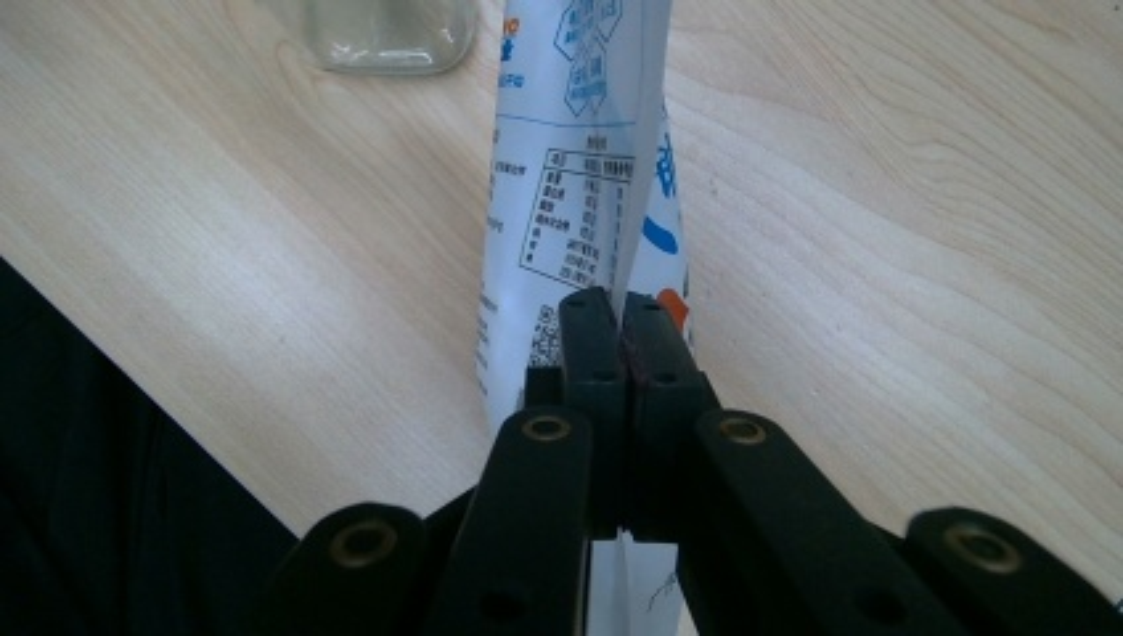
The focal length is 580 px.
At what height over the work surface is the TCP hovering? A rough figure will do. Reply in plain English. The tips are 12 cm up.
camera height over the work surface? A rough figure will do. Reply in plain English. The camera is at 23 cm.
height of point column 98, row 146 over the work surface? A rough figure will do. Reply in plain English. Its height is 0 cm.
